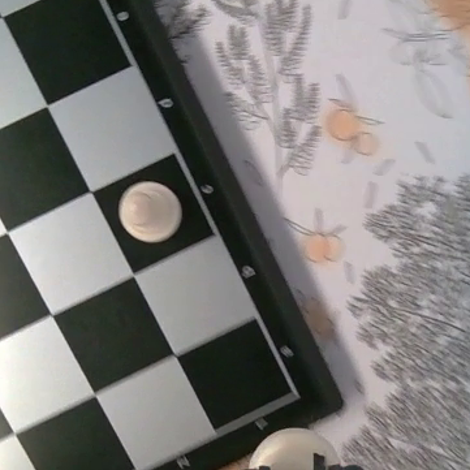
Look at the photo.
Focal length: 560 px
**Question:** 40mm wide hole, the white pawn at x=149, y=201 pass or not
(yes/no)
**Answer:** yes

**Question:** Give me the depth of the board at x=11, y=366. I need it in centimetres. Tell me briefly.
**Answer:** Seen from the camera, the board at x=11, y=366 lies at a depth of 19.4cm.

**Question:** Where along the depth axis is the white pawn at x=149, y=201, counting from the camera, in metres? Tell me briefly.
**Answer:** Along the camera's viewing axis, the white pawn at x=149, y=201 is 0.186m out.

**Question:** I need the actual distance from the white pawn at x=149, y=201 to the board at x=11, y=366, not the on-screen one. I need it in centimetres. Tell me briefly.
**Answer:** As the crow flies, the white pawn at x=149, y=201 to the board at x=11, y=366 is 7.6cm.

